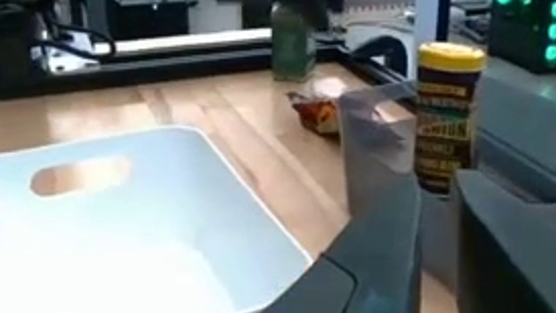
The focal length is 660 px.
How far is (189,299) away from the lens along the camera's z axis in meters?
0.39

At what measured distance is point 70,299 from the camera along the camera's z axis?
39.3 cm

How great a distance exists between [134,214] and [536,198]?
295mm

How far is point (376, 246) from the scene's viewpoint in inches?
3.01

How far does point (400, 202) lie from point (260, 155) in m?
0.49

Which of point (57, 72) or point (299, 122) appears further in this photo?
point (57, 72)

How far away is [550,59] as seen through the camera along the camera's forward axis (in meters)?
3.43

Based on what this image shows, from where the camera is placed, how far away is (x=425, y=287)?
397 millimetres

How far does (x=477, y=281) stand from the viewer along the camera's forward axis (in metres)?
0.09

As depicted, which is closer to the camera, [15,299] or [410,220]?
[410,220]

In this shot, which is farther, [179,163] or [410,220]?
[179,163]

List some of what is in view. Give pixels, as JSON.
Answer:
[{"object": "yellow-lidded jar", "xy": [447, 112]}]

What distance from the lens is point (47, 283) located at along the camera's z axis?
406mm

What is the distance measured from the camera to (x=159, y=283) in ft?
1.33

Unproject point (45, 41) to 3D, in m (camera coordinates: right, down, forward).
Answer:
(-0.251, -0.128, 0.748)

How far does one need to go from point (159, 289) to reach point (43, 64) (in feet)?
1.44

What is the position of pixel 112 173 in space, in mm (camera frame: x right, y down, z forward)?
(-98, 9, 416)

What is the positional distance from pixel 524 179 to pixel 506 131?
0.05m
